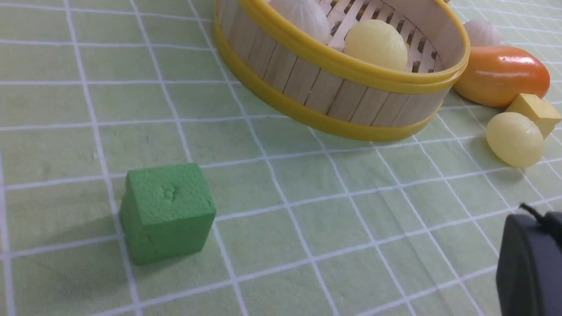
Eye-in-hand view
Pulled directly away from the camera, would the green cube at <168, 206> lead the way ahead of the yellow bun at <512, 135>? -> No
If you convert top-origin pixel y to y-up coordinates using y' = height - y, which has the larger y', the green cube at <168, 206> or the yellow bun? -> The yellow bun
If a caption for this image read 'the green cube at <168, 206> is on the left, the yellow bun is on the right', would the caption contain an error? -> No
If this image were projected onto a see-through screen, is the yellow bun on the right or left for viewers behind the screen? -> Left
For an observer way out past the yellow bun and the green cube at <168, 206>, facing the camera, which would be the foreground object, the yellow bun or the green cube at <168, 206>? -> The yellow bun
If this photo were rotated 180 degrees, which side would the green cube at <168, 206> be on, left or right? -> Right
